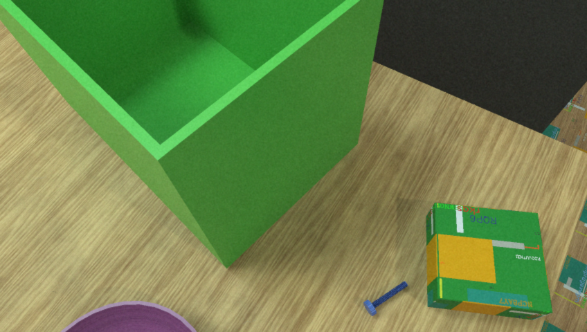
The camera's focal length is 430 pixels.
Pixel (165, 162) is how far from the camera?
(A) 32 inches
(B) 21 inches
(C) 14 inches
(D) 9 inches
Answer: (D) 9 inches
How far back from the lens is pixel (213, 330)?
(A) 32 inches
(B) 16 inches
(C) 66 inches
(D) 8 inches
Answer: (B) 16 inches
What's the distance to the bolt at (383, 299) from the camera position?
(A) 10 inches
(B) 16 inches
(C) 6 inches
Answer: (B) 16 inches
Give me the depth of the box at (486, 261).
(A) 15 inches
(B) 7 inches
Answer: (A) 15 inches
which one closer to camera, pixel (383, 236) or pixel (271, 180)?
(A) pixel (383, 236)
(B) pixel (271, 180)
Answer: (B) pixel (271, 180)
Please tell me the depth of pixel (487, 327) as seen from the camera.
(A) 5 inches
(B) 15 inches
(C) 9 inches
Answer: (B) 15 inches
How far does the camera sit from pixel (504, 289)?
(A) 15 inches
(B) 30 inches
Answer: (A) 15 inches
